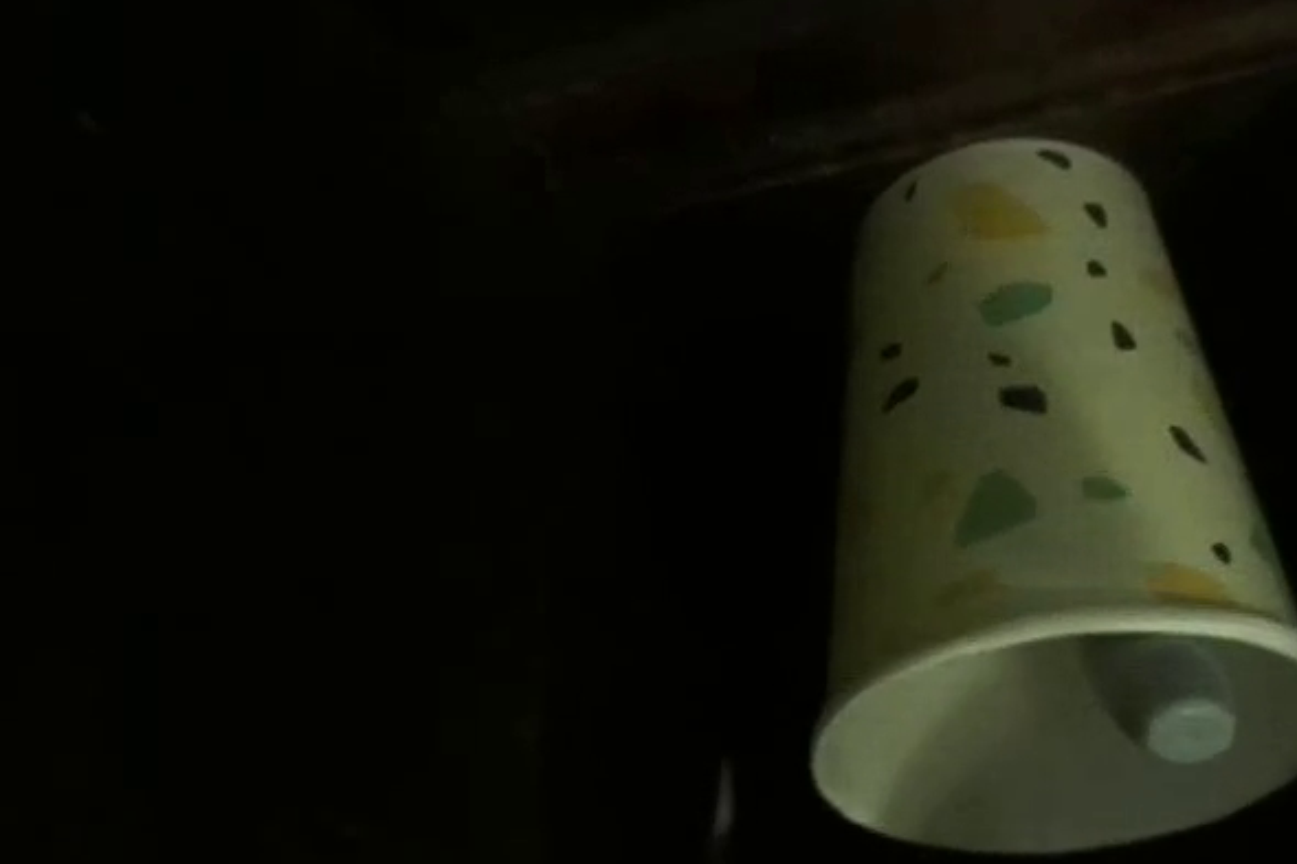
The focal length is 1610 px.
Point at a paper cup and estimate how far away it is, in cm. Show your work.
Position in the image: (1043, 709)
Endpoints: (1066, 850), (1125, 171)
Apparent size = sqrt((1125 - 1066)^2 + (850 - 171)^2) = 682 px
Real size ≈ 12.7 cm
Depth = focal length * real size / apparent size = 1610 * 12.7 / 682 = 30.0 cm
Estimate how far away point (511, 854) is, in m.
0.24
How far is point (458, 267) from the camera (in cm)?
27.8
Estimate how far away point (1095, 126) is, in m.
0.30
